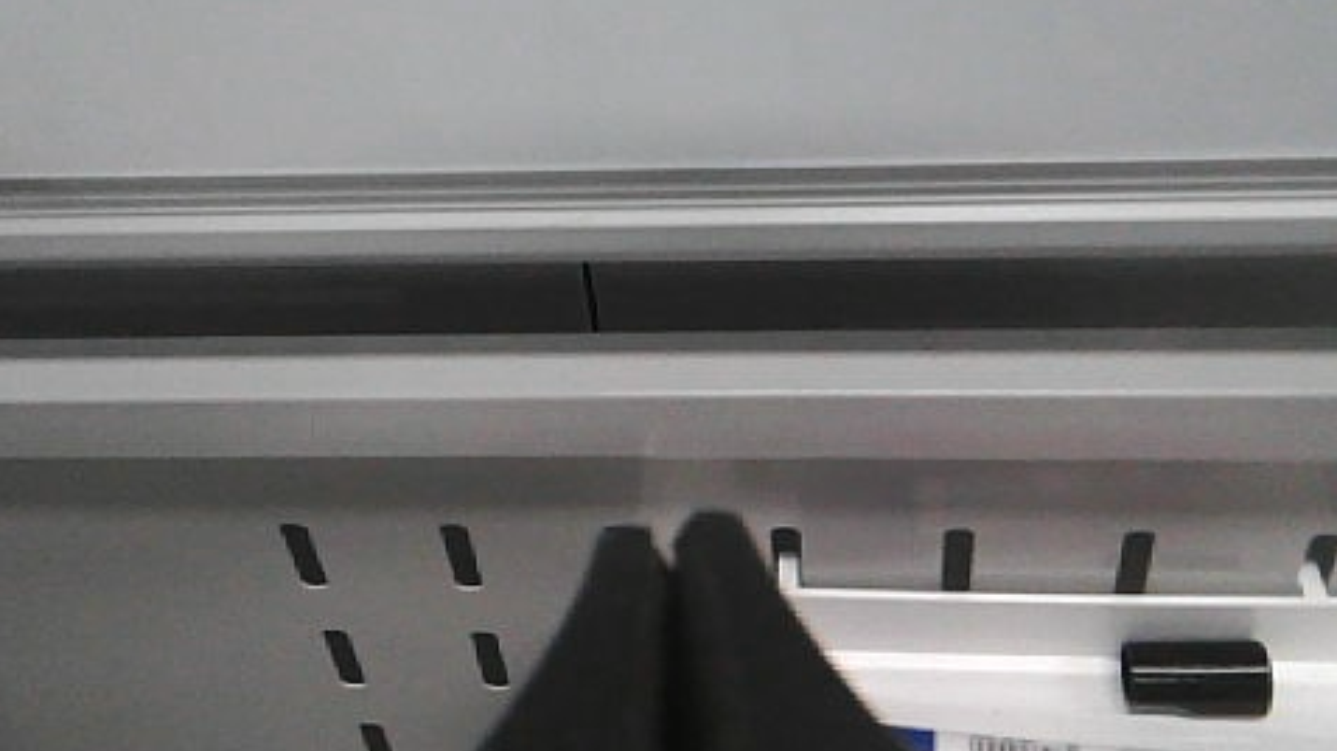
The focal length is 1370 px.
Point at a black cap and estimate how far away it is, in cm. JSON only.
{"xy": [1212, 679], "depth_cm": 30.9}
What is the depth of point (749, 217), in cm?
25.2
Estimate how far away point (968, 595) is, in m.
0.32
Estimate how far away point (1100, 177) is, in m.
0.24
